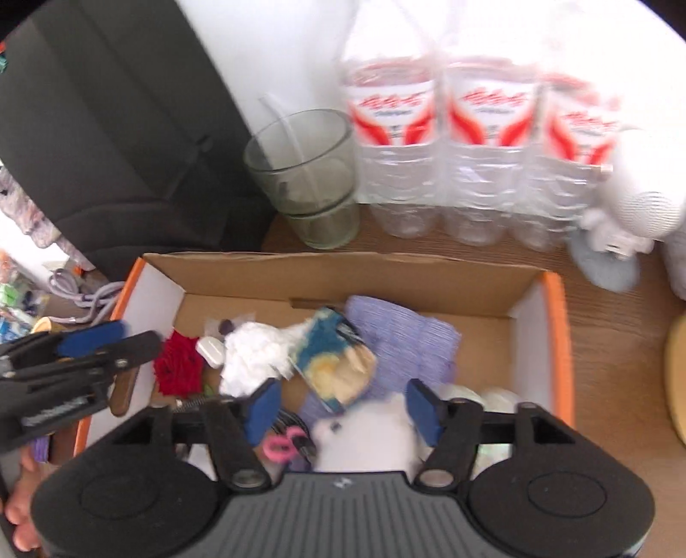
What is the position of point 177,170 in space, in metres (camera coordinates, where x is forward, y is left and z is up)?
(0.186, 0.116, 0.097)

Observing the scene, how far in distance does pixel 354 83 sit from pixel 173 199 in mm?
142

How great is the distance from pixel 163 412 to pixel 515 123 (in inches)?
8.65

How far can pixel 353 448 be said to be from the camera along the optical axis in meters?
0.158

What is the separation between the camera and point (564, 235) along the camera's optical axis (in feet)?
0.736

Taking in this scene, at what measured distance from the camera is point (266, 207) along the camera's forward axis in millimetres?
305

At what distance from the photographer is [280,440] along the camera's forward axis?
0.632 ft

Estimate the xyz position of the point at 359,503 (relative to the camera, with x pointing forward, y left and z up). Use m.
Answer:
(0.050, -0.003, -0.035)

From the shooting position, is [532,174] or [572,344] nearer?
[532,174]

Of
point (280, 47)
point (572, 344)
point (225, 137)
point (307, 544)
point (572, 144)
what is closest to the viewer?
point (307, 544)

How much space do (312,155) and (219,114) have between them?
88 mm

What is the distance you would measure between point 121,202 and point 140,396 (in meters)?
0.174

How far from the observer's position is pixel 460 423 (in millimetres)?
80

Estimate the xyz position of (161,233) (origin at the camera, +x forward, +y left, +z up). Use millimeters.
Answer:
(233, 154, 64)

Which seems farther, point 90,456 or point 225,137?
point 225,137

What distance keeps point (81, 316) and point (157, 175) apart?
0.322 m

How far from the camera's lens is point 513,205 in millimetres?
210

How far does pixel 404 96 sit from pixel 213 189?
0.160 meters

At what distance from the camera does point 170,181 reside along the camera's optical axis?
0.600 ft

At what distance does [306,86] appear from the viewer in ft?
0.683

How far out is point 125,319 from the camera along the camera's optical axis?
232 millimetres

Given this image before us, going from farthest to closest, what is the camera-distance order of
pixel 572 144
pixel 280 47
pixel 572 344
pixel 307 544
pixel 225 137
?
1. pixel 225 137
2. pixel 572 344
3. pixel 280 47
4. pixel 572 144
5. pixel 307 544
